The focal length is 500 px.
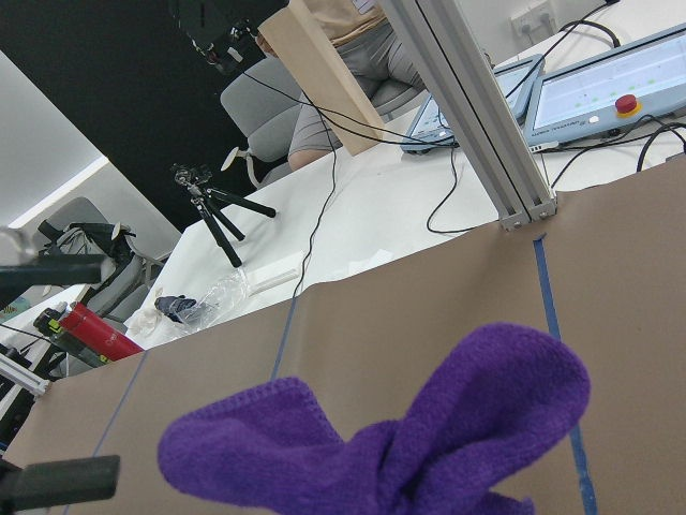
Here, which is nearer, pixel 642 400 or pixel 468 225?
pixel 642 400

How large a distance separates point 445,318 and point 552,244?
6.04 inches

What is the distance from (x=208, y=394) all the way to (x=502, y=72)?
90.4 cm

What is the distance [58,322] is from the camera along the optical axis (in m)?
1.14

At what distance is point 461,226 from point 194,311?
0.61 m

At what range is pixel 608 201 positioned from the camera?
1.898 feet

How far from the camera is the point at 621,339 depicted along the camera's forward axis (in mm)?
461

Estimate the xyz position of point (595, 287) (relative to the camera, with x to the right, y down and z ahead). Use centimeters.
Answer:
(26.0, 3.2, 51.4)

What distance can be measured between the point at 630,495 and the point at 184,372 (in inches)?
28.18

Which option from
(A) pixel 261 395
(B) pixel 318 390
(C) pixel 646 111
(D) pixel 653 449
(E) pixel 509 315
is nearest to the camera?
(A) pixel 261 395

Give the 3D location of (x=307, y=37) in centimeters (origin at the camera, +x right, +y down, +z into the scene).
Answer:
(-8.6, -50.4, 114.2)

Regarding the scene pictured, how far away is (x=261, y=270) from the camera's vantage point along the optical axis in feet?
3.92

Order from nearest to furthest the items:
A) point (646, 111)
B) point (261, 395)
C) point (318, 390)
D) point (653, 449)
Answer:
point (261, 395), point (653, 449), point (318, 390), point (646, 111)

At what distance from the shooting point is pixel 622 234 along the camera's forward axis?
0.54 meters

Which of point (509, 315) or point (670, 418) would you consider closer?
point (670, 418)

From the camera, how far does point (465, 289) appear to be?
62.0 centimetres

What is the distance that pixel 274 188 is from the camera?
4.943 feet

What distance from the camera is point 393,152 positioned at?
1.21 meters

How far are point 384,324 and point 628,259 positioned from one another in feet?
0.98

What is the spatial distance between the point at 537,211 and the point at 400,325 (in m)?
0.22

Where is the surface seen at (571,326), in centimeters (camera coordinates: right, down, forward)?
(22.9, 7.1, 49.9)

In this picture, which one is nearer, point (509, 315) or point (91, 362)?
point (509, 315)

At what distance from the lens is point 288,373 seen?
0.71 metres
